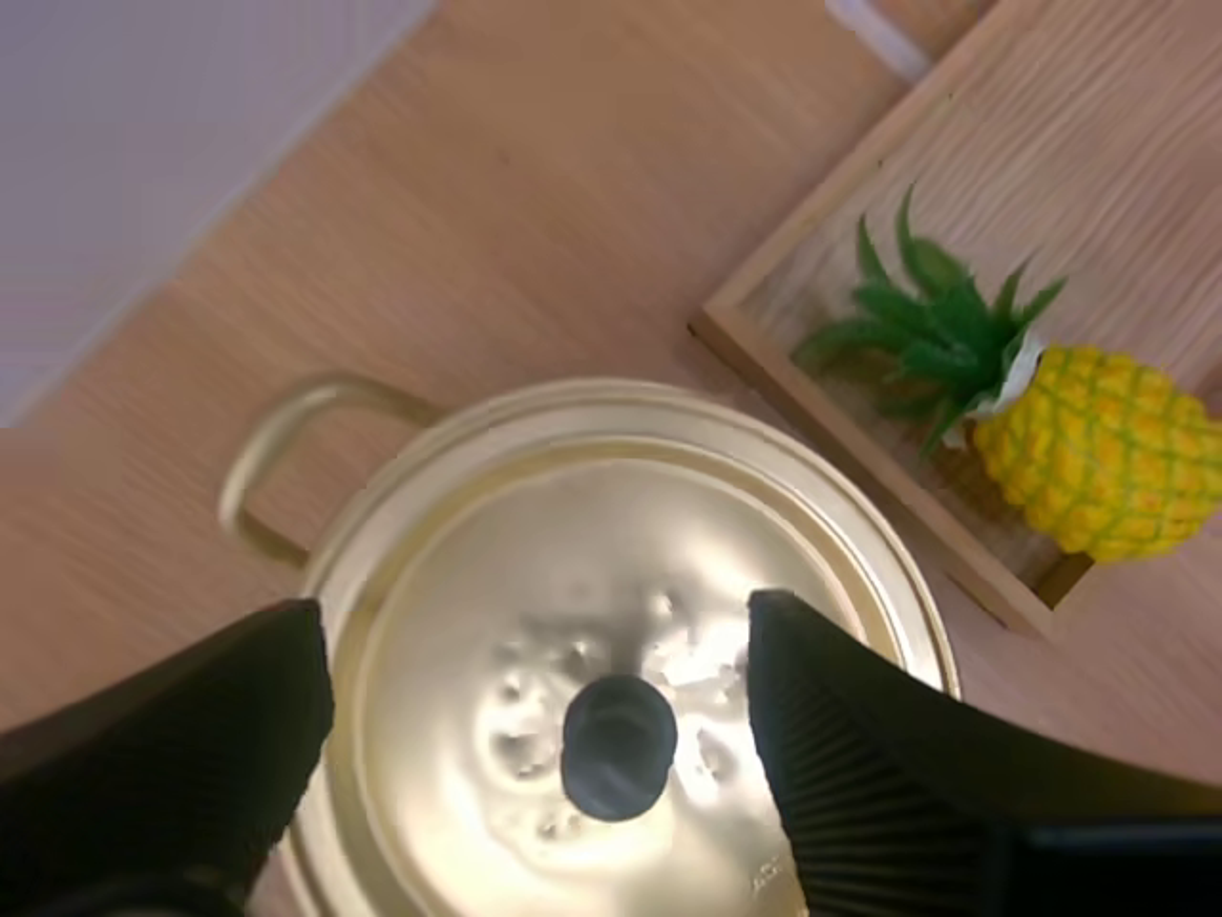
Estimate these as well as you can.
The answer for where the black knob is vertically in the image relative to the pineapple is down.
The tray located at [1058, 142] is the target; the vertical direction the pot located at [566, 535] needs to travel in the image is up.
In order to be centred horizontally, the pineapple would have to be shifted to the left.
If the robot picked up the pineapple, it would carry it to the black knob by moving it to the left in the frame.
